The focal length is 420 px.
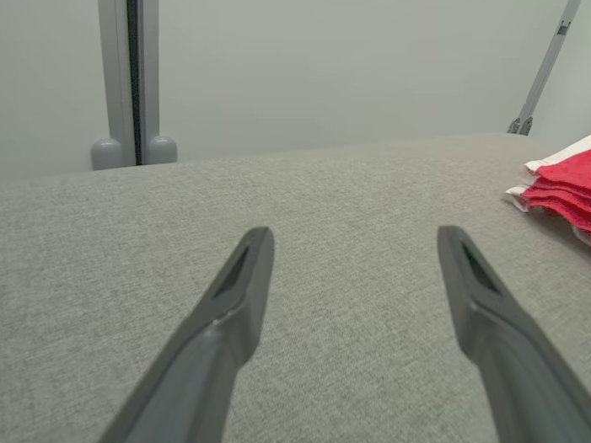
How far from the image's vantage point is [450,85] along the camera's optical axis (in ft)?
2.833

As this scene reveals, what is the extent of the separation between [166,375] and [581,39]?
1.253 metres

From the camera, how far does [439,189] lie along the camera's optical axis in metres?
0.321

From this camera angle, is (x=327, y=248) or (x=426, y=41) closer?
(x=327, y=248)

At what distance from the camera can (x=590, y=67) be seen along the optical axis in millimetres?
952

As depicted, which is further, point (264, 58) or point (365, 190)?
point (264, 58)

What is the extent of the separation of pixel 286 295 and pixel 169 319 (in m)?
0.049

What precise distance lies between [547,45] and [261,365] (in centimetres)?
113.6

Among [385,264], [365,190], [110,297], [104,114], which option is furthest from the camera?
[104,114]

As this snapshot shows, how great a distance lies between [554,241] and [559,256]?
1.8 centimetres

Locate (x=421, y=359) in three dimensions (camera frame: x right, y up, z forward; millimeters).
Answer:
(53, -58, 175)

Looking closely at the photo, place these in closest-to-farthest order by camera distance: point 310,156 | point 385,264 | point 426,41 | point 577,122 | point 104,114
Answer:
point 385,264
point 310,156
point 104,114
point 426,41
point 577,122

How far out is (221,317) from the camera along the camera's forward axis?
82 millimetres

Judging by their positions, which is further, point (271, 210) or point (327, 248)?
point (271, 210)

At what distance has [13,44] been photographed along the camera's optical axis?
1.566ft

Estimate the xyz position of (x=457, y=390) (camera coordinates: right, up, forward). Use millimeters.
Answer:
(64, -67, 164)

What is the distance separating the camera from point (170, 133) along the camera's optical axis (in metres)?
0.632

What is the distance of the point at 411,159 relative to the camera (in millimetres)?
378

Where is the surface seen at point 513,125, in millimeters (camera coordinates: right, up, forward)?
(606, 268, 1081)

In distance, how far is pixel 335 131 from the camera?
781 mm

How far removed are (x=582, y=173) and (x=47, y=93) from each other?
0.571m

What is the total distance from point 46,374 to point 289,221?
0.445ft

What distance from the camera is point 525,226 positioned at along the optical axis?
28.2 cm
